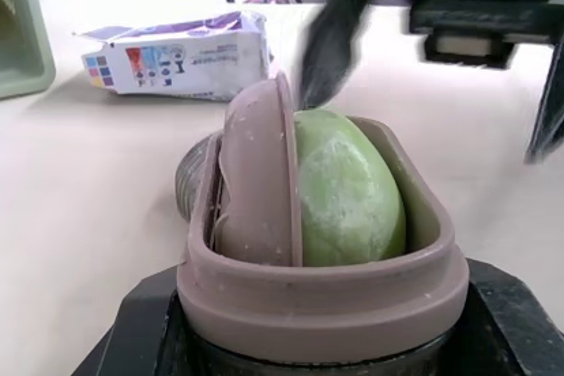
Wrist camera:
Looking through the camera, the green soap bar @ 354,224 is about 7 centimetres away.
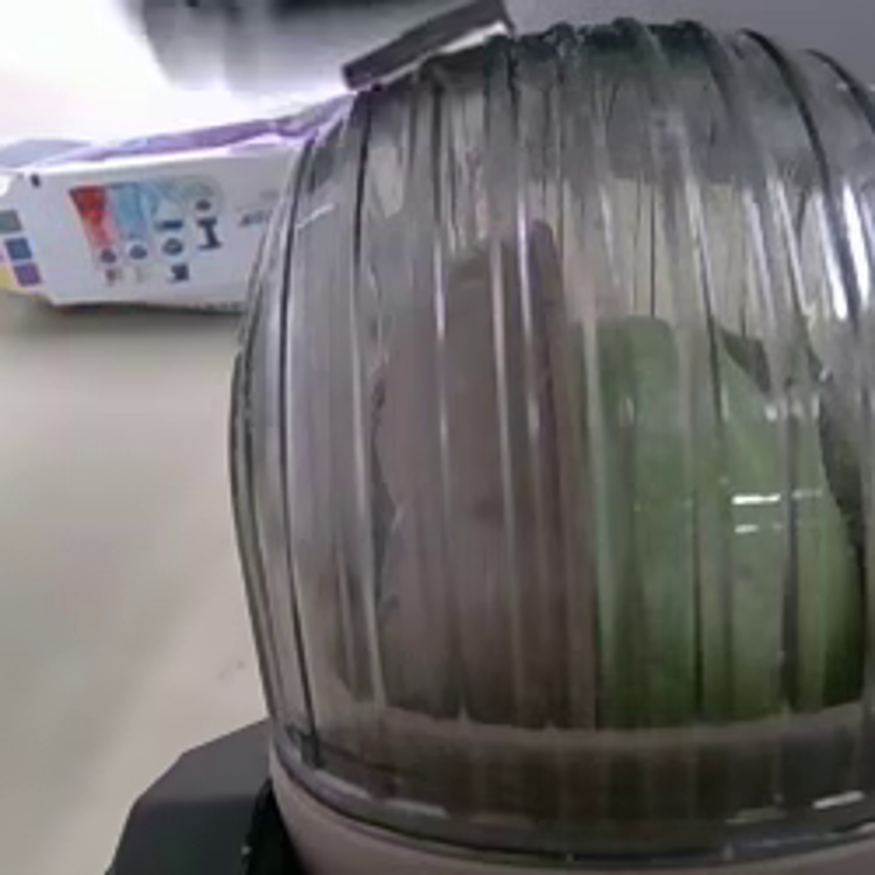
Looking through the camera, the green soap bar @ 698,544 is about 6 centimetres away.
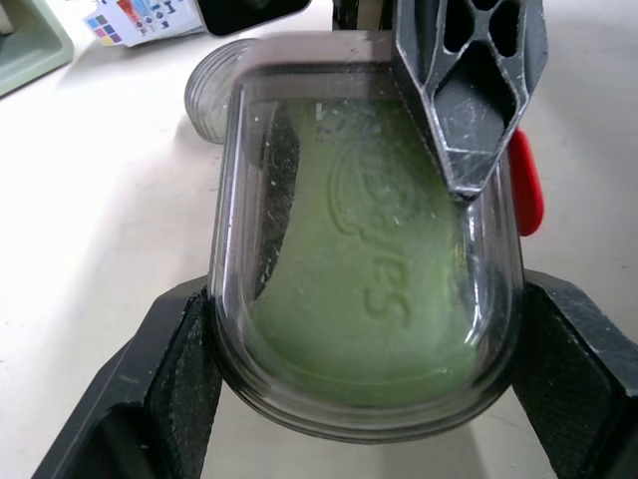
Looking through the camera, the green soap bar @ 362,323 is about 7 centimetres away.
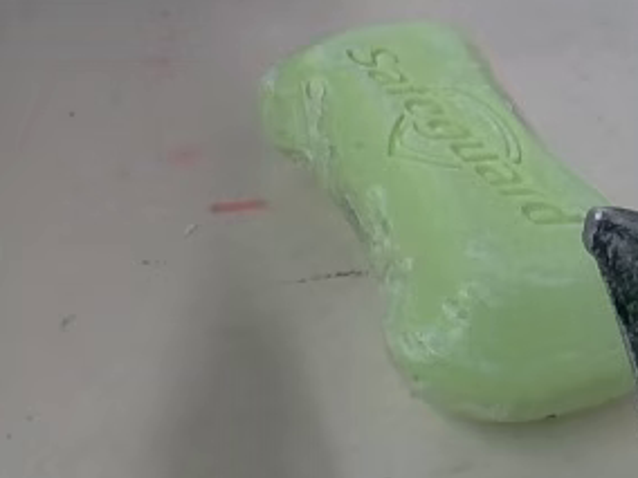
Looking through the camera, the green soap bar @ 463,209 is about 14 centimetres away.
